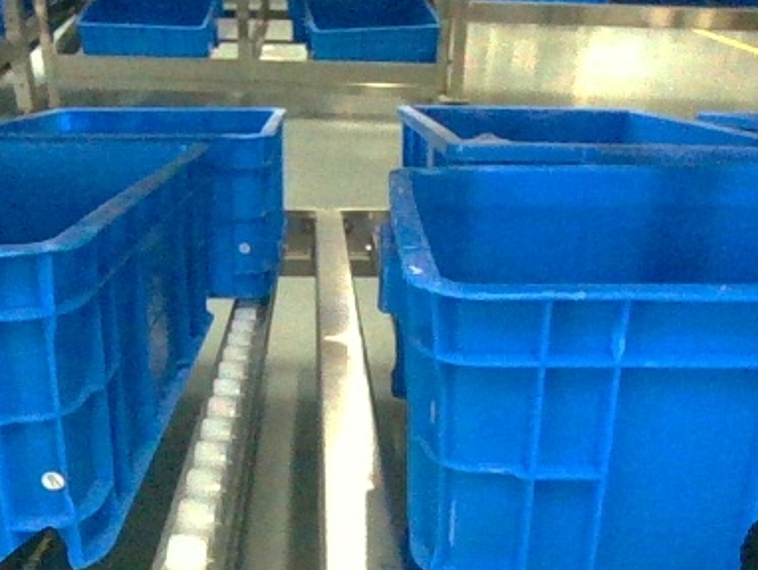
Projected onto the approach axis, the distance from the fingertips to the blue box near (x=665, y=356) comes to 18.5 centimetres.
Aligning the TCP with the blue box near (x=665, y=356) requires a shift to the right.
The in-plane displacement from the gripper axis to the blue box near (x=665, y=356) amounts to 11.3 centimetres right and 7.4 centimetres down.
